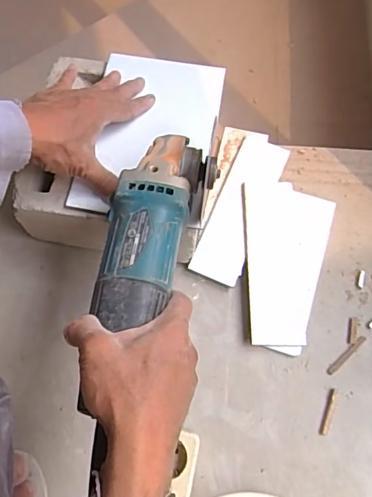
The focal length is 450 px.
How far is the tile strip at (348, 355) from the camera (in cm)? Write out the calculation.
Opposite edges: (364, 336), (327, 374)
Real size ≈ 5.8 cm
Apparent size = √((364 − 327)² + (374 − 336)²) = 53 px
Depth = focal length × real size / apparent size = 450 × 5.8 / 53 = 49.2 cm
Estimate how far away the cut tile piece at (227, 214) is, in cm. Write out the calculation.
Opposite edges: (267, 141), (211, 278)
Real size ≈ 18.3 cm
Apparent size = √((267 − 211)² + (278 − 141)²) = 148 px
Depth = focal length × real size / apparent size = 450 × 18.3 / 148 = 55.6 cm
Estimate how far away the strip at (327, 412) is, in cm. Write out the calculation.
Opposite edges: (334, 388), (322, 436)
Real size ≈ 5.2 cm
Apparent size = √((334 − 322)² + (436 − 388)²) = 49 px
Depth = focal length × real size / apparent size = 450 × 5.2 / 49 = 47.8 cm
